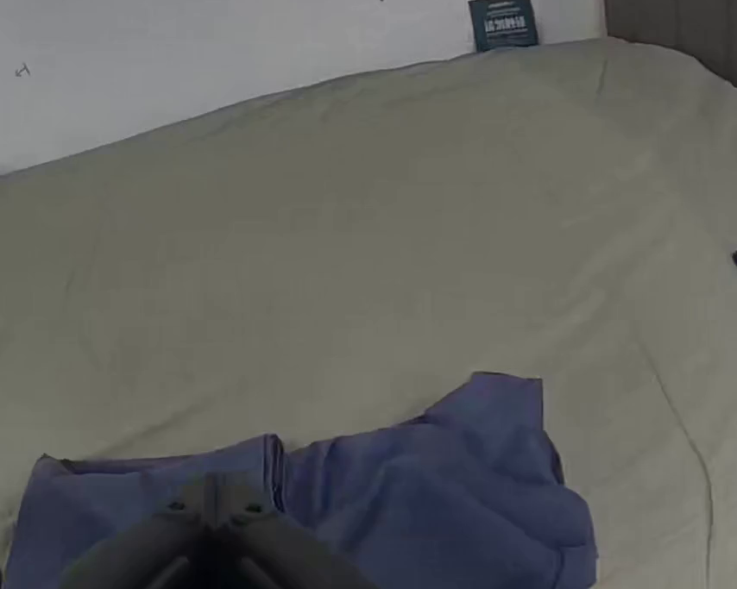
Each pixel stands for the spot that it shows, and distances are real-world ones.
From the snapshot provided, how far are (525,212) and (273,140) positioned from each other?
49.3 cm

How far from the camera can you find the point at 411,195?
0.622 m

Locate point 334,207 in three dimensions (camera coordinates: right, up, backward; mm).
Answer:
(-42, 112, -629)

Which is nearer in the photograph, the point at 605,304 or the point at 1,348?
the point at 605,304

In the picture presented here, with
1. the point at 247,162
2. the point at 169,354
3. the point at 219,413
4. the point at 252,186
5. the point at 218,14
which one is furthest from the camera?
the point at 218,14

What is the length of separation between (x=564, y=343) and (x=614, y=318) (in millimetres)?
59

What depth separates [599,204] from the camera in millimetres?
544

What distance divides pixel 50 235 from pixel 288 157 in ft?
1.430

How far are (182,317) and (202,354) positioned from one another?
70mm

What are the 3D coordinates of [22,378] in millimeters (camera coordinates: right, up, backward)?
(-377, -102, -446)

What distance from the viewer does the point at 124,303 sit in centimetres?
53.0

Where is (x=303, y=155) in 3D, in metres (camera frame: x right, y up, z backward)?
(-0.100, 0.225, -0.774)

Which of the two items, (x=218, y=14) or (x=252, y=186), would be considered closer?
(x=252, y=186)

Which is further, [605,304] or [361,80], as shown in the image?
[361,80]

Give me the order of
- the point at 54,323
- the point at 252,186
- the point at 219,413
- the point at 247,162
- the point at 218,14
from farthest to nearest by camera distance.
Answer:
the point at 218,14
the point at 247,162
the point at 252,186
the point at 54,323
the point at 219,413

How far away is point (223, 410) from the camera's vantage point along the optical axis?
1.323ft

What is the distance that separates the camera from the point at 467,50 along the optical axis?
1171 mm

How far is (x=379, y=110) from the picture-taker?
87.9 cm

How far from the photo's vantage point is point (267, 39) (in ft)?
3.543

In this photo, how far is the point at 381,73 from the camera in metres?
1.079

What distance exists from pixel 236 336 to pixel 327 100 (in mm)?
682

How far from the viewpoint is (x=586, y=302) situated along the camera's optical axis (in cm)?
44.4

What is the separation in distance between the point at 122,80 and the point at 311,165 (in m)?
0.722
